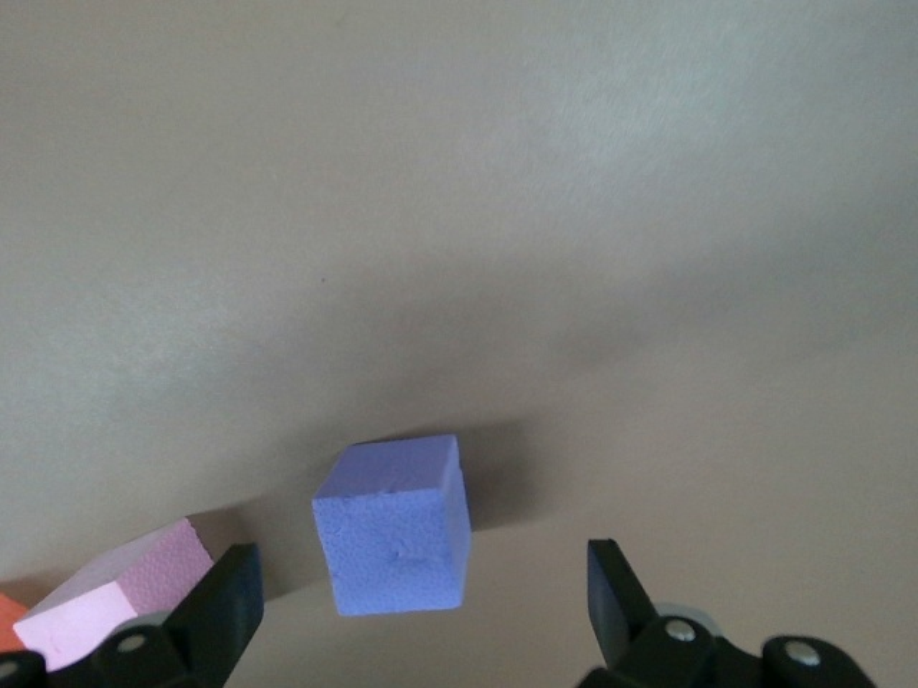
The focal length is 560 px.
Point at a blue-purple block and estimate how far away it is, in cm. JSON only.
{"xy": [390, 509], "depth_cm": 22.9}
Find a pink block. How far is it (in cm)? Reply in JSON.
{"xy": [148, 574], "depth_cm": 27.8}
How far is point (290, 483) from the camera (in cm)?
30.5
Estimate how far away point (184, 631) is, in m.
0.11
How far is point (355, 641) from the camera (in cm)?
32.6
